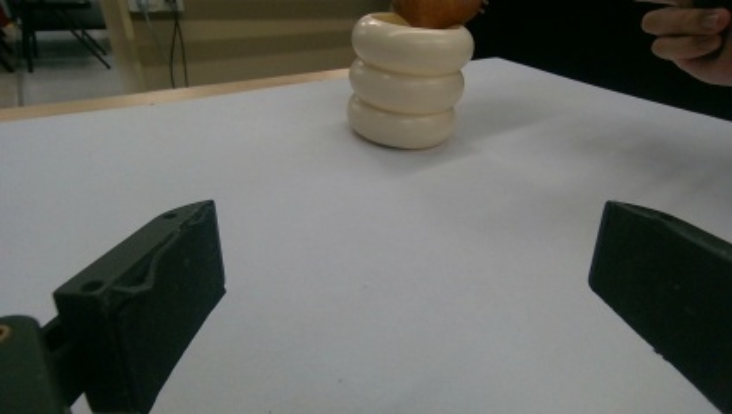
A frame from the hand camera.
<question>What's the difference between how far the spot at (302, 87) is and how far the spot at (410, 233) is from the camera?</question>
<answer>Roughly 224 mm.</answer>
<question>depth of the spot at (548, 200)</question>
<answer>Roughly 284 mm.</answer>
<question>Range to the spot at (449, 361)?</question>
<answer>Roughly 164 mm.</answer>
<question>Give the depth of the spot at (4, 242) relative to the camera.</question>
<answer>Roughly 197 mm.</answer>
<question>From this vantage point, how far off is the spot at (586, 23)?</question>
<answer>Roughly 702 mm.</answer>
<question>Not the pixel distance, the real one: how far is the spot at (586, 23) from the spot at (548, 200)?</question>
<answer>Roughly 608 mm.</answer>
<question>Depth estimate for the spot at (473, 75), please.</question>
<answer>Roughly 569 mm.</answer>
